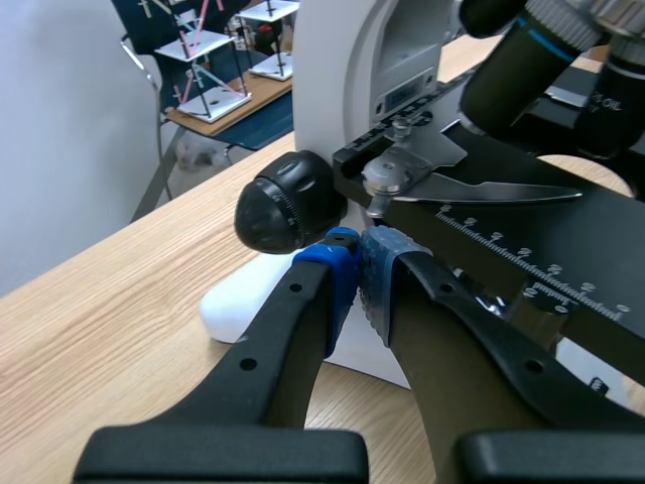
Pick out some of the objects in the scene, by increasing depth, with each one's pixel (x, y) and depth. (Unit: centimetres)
1. white microscope: [361, 67]; 17.8 cm
2. wooden board: [114, 334]; 33.2 cm
3. white tiered model structure: [192, 45]; 100.5 cm
4. blue chair: [147, 26]; 101.9 cm
5. wooden board: [263, 90]; 118.3 cm

